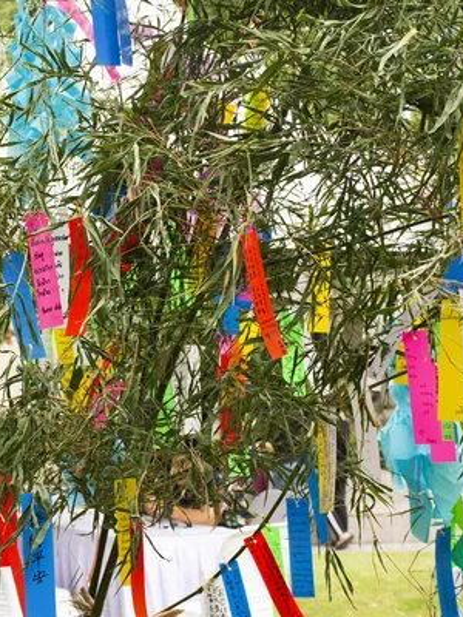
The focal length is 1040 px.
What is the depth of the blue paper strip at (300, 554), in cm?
202.5
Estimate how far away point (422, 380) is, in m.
1.73
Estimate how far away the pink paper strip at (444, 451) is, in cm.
214.8
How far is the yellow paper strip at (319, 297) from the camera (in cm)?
183.4
